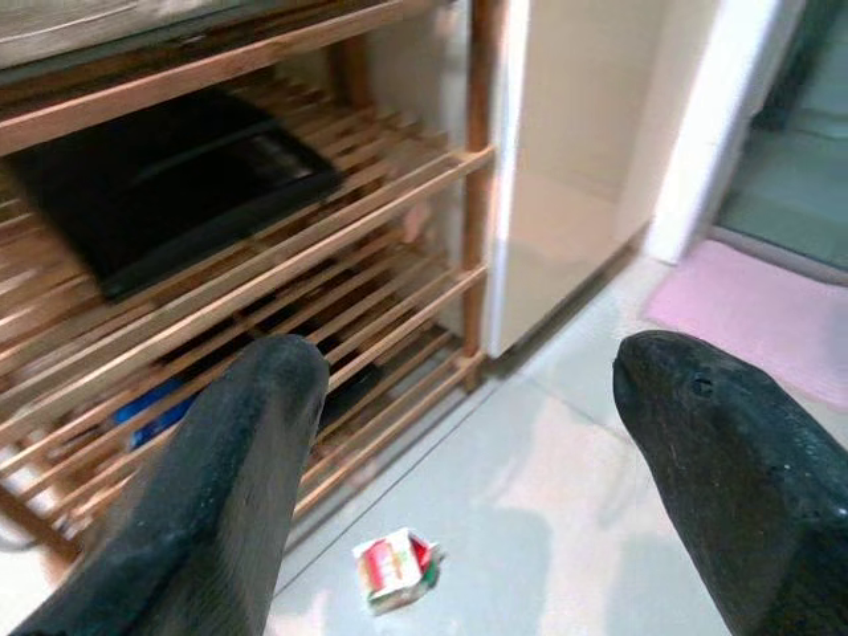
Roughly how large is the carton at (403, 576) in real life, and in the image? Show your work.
Physical size ≈ 9.6 cm
Edges: (387, 534), (413, 602)
Size in pixels = √((413 − 387)² + (602 − 534)²) = 73 px
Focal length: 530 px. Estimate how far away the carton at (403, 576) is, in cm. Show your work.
Depth = focal length × physical size / size in pixels = 530 × 9.6 / 73 = 69.7 cm
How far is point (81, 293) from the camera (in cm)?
48.3
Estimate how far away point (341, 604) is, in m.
0.71
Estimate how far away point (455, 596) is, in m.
0.71
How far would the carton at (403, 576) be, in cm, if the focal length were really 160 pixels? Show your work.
Depth = focal length × physical size / size in pixels = 160 × 9.6 / 73 = 21.0 cm
